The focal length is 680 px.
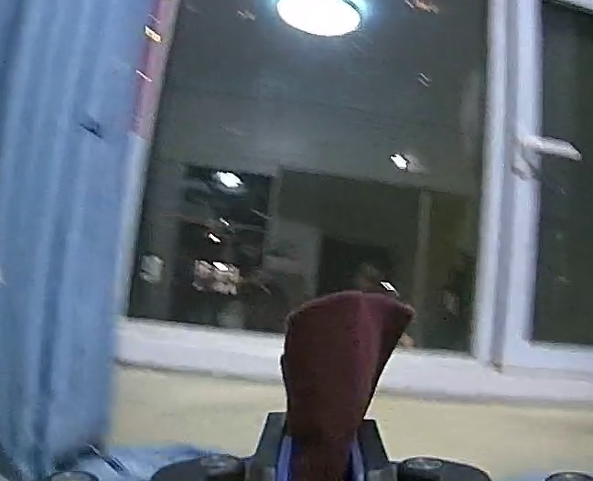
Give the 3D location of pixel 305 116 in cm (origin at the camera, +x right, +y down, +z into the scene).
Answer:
(1.9, -28.9, 156.7)

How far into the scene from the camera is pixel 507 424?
134.5 cm

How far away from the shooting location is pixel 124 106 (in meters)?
1.23

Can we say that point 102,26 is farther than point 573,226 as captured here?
No

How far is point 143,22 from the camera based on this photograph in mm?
1271

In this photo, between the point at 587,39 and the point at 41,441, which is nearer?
the point at 41,441

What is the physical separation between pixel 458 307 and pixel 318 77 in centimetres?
63.1

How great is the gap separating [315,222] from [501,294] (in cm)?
45.0

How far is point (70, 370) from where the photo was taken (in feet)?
3.61

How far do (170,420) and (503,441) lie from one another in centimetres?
68.9

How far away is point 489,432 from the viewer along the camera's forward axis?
1342 millimetres

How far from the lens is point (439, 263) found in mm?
1520

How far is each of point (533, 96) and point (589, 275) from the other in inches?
17.94

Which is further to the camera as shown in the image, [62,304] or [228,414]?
[228,414]

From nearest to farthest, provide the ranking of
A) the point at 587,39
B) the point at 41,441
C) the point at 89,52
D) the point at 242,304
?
the point at 41,441, the point at 89,52, the point at 242,304, the point at 587,39

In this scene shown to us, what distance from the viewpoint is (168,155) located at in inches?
59.84

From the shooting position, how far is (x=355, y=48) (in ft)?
5.27

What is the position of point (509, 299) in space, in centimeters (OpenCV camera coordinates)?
(47.5, 13.0, 146.5)

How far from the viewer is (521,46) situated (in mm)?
1580

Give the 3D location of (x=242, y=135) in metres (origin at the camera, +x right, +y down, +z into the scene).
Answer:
(-0.125, -0.240, 1.545)

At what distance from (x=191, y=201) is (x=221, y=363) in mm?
387

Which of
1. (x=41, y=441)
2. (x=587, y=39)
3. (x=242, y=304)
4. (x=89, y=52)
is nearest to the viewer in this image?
(x=41, y=441)

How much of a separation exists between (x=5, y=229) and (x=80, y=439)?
399 mm
